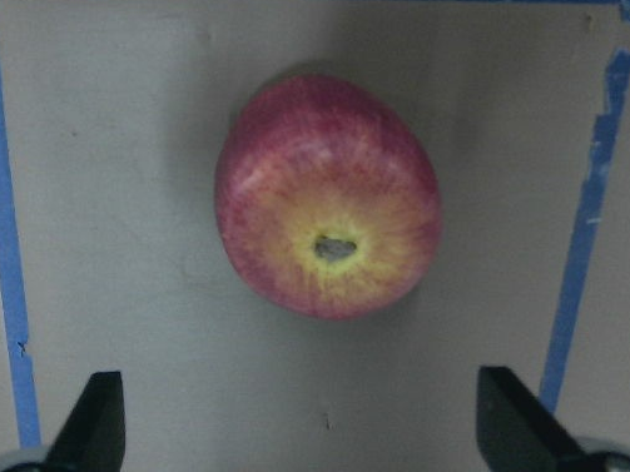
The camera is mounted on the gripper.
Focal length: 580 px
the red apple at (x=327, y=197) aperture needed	74 mm
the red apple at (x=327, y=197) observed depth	169 mm
